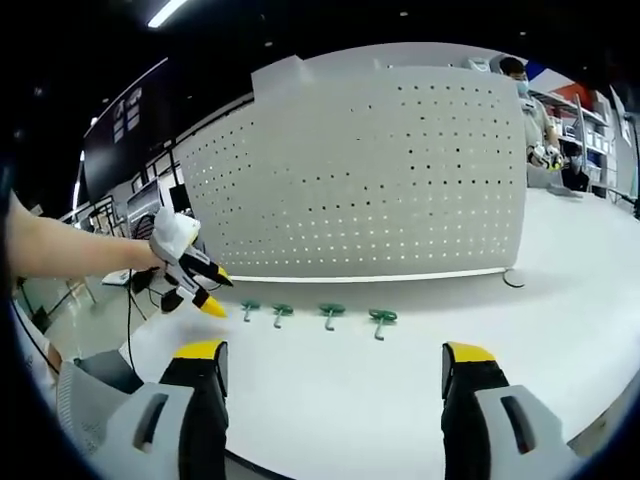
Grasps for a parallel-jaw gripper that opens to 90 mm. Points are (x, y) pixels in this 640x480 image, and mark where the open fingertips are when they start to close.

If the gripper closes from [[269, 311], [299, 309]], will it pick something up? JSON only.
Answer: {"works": true}

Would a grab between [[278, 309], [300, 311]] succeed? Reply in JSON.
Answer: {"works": false, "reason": "finger_hits_object"}

